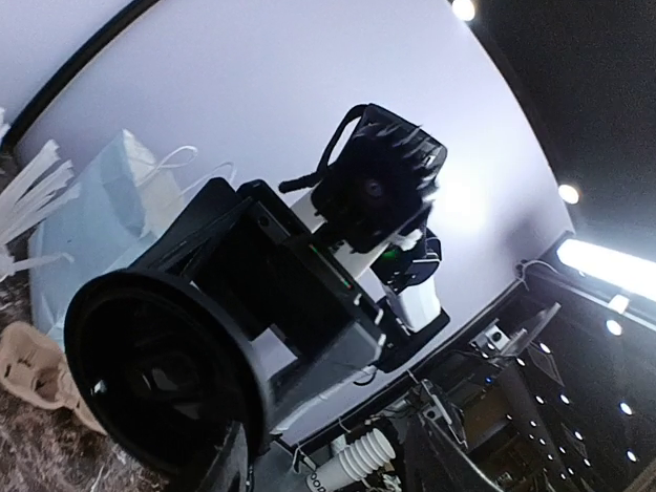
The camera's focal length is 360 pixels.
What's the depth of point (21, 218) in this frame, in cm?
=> about 29.1 cm
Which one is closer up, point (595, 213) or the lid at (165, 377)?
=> the lid at (165, 377)
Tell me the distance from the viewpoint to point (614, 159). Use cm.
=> about 188.1 cm
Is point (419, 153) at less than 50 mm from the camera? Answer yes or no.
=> no
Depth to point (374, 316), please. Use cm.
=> about 17.8 cm
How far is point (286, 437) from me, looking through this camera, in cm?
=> about 80.2 cm
